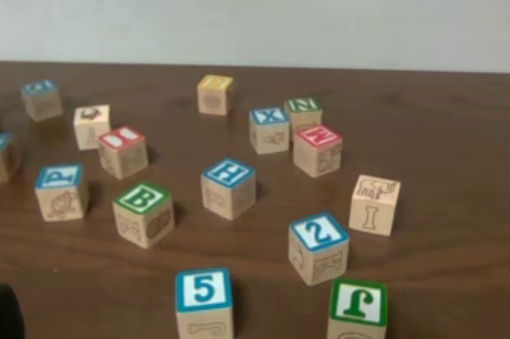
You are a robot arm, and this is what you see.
[request] Of the two upright gridlines in a rule-of-thirds overlay, which one, right or left, is more distant from the cube at (357, 309)?
[reply] left
[request] If the cube at (357, 309) were turned to face the block at (203, 290), would it be facing to the right or left in the photo?
[reply] left
